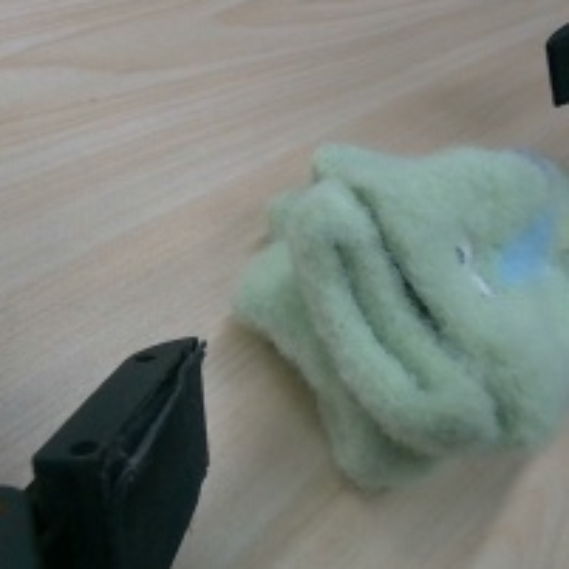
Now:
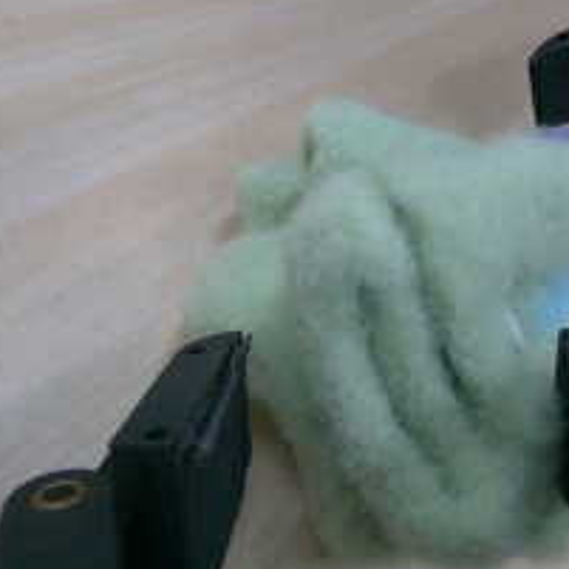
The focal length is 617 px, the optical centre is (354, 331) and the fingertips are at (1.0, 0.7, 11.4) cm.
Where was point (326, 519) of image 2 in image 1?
[345, 448]
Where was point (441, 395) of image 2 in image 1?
[409, 320]
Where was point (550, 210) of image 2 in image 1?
[485, 192]
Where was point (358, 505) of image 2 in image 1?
[373, 426]
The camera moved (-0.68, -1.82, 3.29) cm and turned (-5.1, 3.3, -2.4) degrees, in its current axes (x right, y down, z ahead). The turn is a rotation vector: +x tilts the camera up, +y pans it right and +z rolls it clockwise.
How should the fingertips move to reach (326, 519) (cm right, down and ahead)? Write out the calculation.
In image 1: (345, 448)
Lens distortion: small
Corrected for the turn = (345, 448) rotated by (5.1, -3.3, 2.4) degrees = (306, 391)
Parallax in y = 391 - 519 = -128 px
Pixels from centre = 391 - 331 = 60 px
Depth = (focal length * move down - pixels from centre * move ahead) / parallax = (617 * (-1.82) - 60 * 3.29) / (-128) = (-1122.94 - 197.4) / (-128) = -1320.34 / (-128) = 10.3 cm
Right of the camera = (x - centre x) * depth / focal length = (326 - 354) * 10.3 / 617 = -0.5 cm
Down from the camera = (y - centre y) * depth / focal length = (519 - 331) * 10.3 / 617 = 3.1 cm
Offset = (right, down, depth) - fingertips = (-0.5, 3.1, 10.3) - (1.0, 0.7, 11.4) = (-1.5, 2.4, -1.1) cm
Would the fingertips close on that exact spot? no
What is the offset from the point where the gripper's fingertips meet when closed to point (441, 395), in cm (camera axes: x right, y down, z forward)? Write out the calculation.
In image 1: (409, 320)
Lens distortion: small
Corrected for the turn = (409, 320) rotated by (5.1, -3.3, 2.4) degrees = (375, 267)
Parallax in y = 267 - 395 = -128 px
Pixels from centre = 267 - 331 = -64 px
Depth = (focal length * move down - pixels from centre * move ahead) / parallax = (617 * (-1.82) - (-64) * 3.29) / (-128) = (-1122.94 - (-210.56)) / (-128) = -912.38 / (-128) = 7.1 cm
Right of the camera = (x - centre x) * depth / focal length = (441 - 354) * 7.1 / 617 = 1.0 cm
Down from the camera = (y - centre y) * depth / focal length = (395 - 331) * 7.1 / 617 = 0.7 cm
Offset = (right, down, depth) - fingertips = (1.0, 0.7, 7.1) - (1.0, 0.7, 11.4) = (0.0, 0.0, -4.3) cm
Would the fingertips close on that exact spot? maybe
